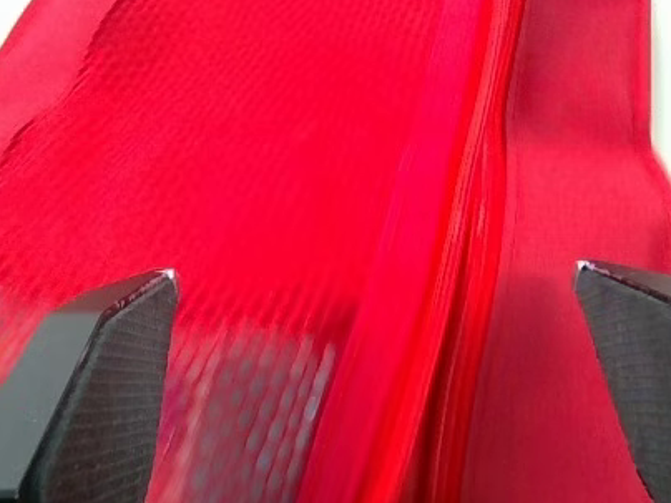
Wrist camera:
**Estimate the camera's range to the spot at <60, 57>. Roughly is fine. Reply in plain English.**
Relative to the camera, the spot at <60, 57> sits at a depth of 6 in.

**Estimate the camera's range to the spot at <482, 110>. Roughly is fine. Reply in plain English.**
Relative to the camera, the spot at <482, 110> sits at a depth of 5 in.

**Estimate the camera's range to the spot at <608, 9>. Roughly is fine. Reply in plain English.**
Relative to the camera, the spot at <608, 9> sits at a depth of 7 in.

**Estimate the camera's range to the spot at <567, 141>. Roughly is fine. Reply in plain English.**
Relative to the camera, the spot at <567, 141> sits at a depth of 6 in.

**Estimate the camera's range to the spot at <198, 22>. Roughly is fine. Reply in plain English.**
Relative to the camera, the spot at <198, 22> sits at a depth of 6 in.

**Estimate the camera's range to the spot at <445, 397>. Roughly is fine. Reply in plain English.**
Relative to the camera, the spot at <445, 397> sits at a depth of 4 in.

